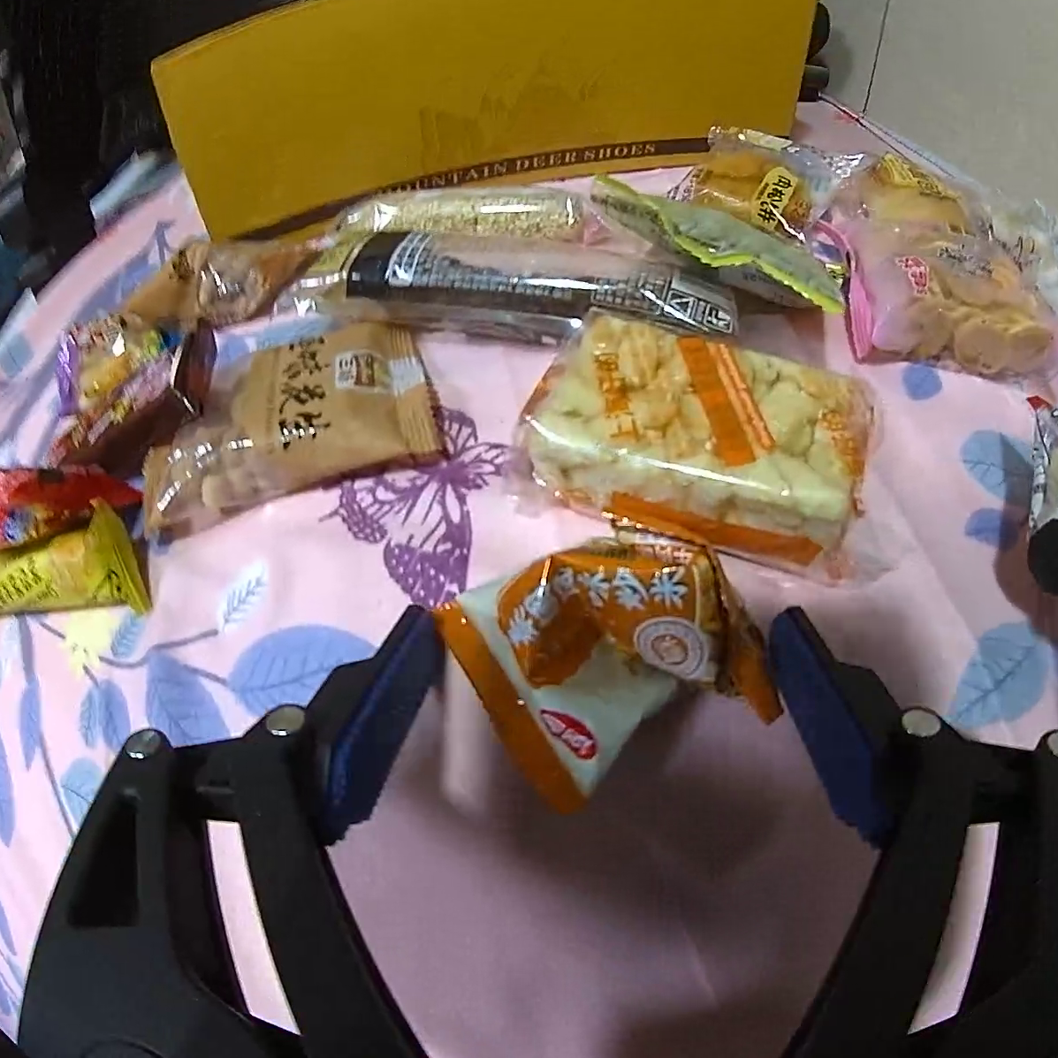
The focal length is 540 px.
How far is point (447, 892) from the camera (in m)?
0.085
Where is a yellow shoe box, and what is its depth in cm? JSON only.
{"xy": [498, 113], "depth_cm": 20.6}
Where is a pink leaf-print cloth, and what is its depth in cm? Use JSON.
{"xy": [604, 882], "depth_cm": 8.7}
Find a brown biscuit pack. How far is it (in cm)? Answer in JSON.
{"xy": [294, 431], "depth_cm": 12.9}
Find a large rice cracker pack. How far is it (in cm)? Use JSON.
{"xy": [692, 440], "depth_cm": 11.6}
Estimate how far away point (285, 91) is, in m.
0.157
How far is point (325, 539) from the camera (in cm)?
13.3
